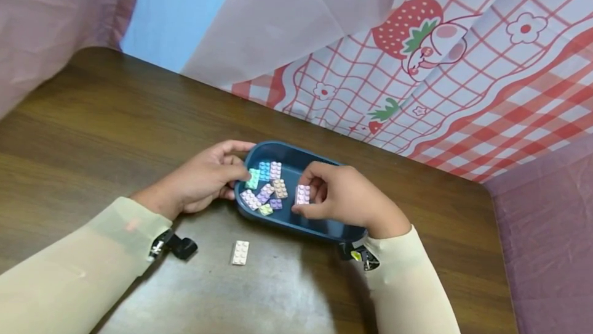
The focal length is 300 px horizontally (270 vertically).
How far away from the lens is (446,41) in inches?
16.95

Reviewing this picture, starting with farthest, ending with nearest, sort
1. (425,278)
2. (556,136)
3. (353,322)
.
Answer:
1. (556,136)
2. (353,322)
3. (425,278)

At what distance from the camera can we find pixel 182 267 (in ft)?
1.51

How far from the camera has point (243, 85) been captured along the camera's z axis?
24.90 inches

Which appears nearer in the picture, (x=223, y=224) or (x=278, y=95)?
(x=223, y=224)

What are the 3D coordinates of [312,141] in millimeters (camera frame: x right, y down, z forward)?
(35, -62, 661)

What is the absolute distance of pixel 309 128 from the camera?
27.44 inches

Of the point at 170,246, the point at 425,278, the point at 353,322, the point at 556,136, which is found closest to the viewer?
the point at 425,278

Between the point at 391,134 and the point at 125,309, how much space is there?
58.2cm

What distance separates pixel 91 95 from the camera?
566mm

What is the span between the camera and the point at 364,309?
50.2 cm

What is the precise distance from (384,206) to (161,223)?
0.30 metres

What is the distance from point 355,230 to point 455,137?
0.32 m

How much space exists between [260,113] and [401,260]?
0.45m

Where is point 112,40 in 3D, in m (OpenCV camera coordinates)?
(-0.335, -0.257, 0.589)

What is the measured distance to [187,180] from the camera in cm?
43.0

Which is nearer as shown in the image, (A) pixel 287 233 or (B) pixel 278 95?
(A) pixel 287 233

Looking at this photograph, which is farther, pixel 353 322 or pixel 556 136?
pixel 556 136

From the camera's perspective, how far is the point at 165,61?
61.9 centimetres

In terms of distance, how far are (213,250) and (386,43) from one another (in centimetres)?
45.6

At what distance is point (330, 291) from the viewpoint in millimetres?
507

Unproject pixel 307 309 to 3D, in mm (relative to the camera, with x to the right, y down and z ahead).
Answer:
(19, 254, 481)

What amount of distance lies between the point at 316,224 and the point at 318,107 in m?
0.28
